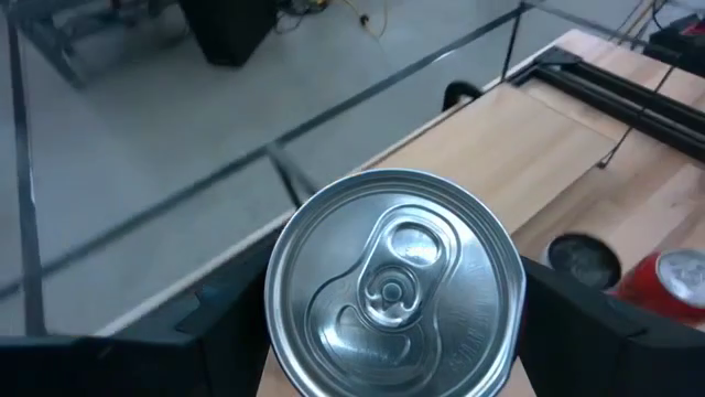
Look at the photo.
> depth of the surface at x=144, y=86
No need to be exact.
230 cm
> distance from camera to the surface at x=150, y=159? No need to be exact.
189 cm
> Find the distance between the surface at x=642, y=108 and the camera. No need to be exact.
55 cm
> Let me know the depth of the surface at x=346, y=250. No need to be exact.
8 cm
> Which has the larger distance to the camera, the surface at x=75, y=319 or the surface at x=349, y=31?
the surface at x=349, y=31
> From this vantage point, how far off is the surface at x=171, y=193? No need to be exact.
173 cm
> how far the surface at x=171, y=193 from the surface at x=75, y=319
No need to be exact.
64 cm
